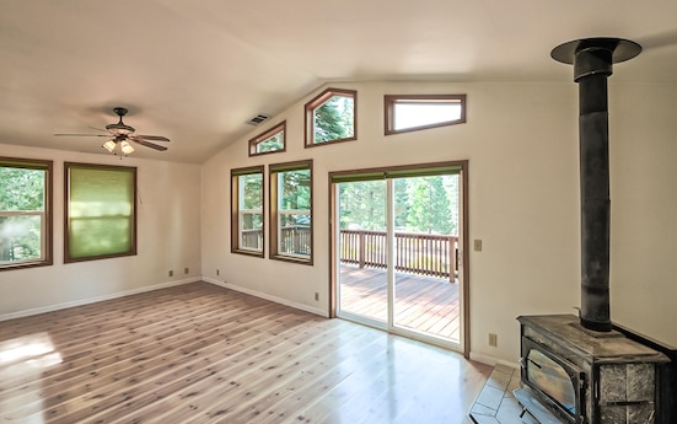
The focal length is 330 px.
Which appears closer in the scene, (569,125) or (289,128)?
(569,125)

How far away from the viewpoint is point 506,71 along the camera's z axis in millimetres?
2899

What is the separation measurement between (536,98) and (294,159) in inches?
128

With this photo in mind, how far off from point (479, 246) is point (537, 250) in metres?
0.51

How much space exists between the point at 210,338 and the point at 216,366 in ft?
2.48

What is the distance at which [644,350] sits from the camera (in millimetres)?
1945

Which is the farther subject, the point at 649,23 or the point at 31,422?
the point at 31,422

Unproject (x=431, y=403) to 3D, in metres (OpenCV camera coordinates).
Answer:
(0.75, 1.54, 2.65)

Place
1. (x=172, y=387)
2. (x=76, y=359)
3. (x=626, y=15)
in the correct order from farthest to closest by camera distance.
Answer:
(x=76, y=359)
(x=172, y=387)
(x=626, y=15)

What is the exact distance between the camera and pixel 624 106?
2.69 m

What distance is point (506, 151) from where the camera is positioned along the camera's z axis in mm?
3231

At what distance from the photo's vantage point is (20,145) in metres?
4.67

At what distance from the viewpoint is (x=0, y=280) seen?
4523 mm

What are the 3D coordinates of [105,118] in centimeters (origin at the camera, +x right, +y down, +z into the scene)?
(-308, -123, 434)

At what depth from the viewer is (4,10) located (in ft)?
8.02

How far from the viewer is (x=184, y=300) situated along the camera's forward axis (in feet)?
17.9

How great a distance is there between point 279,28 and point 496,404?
11.5 feet

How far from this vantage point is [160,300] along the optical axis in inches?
215

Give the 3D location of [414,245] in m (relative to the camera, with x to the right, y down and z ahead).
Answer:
(1.09, 0.48, 4.73)

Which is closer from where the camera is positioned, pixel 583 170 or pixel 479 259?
pixel 583 170

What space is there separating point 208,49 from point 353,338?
3535 mm

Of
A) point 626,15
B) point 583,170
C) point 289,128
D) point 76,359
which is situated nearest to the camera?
point 626,15

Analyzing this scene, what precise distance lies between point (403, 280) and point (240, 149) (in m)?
3.70
